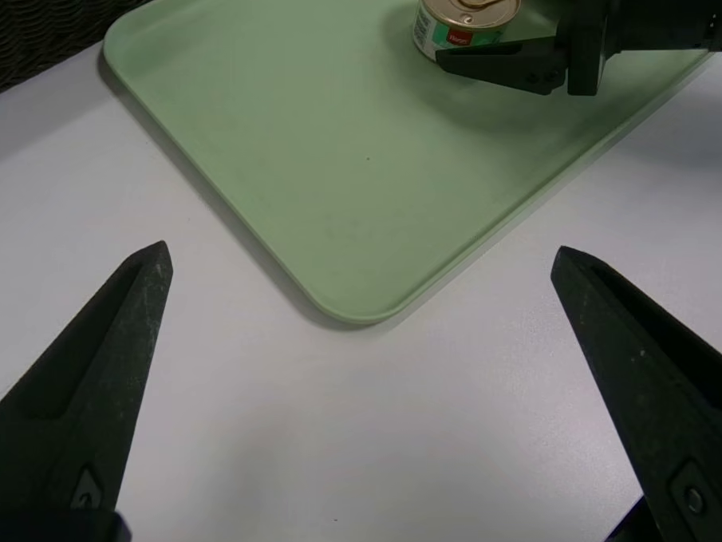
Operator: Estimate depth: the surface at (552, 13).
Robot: Depth: 0.391 m.
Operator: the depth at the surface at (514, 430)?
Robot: Looks like 0.261 m.
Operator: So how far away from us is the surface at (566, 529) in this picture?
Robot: It's about 0.245 m away.
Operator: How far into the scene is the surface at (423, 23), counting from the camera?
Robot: 0.341 m, roughly.
